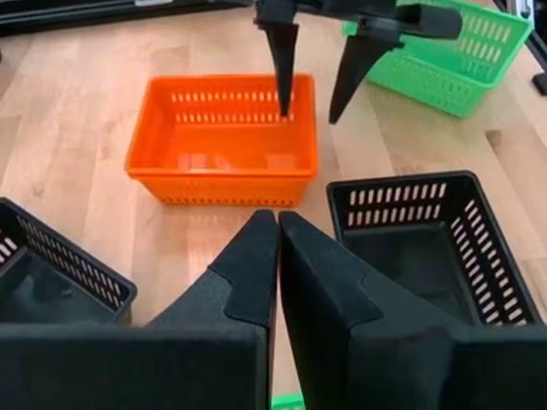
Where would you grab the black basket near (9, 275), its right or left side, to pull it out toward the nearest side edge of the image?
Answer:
left
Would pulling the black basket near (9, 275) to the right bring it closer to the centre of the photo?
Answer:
yes
